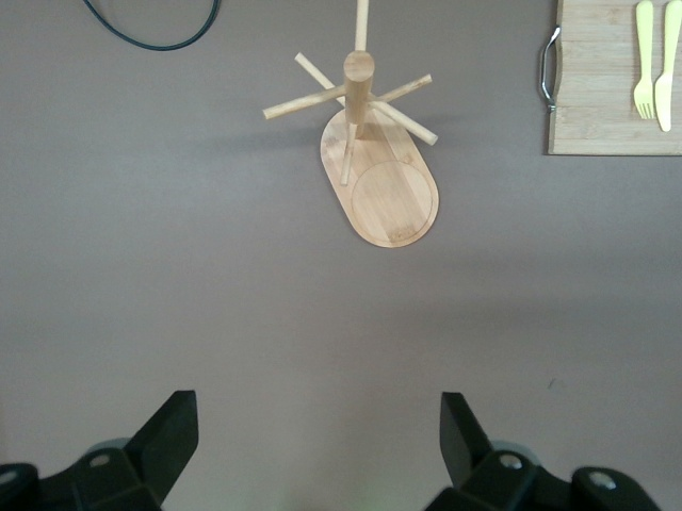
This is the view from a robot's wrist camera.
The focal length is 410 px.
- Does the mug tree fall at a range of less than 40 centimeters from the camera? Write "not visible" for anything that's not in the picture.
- no
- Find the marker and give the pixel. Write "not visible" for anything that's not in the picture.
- not visible
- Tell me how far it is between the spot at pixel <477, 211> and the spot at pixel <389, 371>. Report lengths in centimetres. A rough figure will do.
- 28 centimeters
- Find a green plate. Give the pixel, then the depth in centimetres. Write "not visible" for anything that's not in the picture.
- not visible
